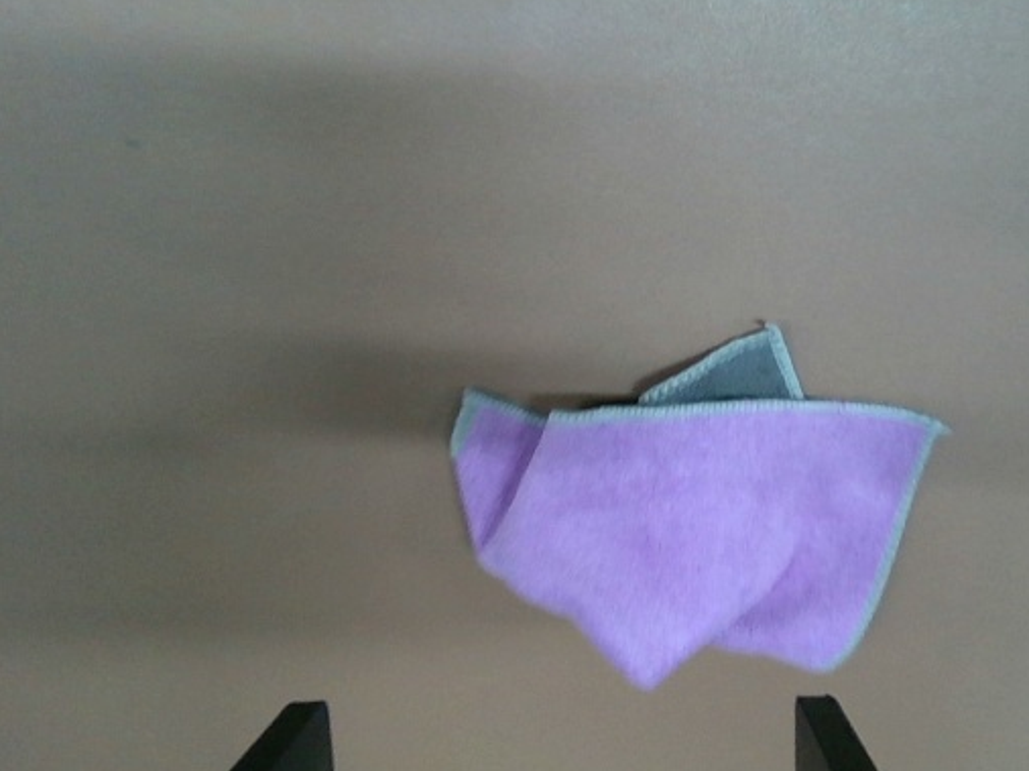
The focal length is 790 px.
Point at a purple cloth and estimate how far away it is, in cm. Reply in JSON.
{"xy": [729, 523], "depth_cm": 32.9}
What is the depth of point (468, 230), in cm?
28.8
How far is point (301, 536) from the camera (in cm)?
34.1
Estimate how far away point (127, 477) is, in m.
0.32
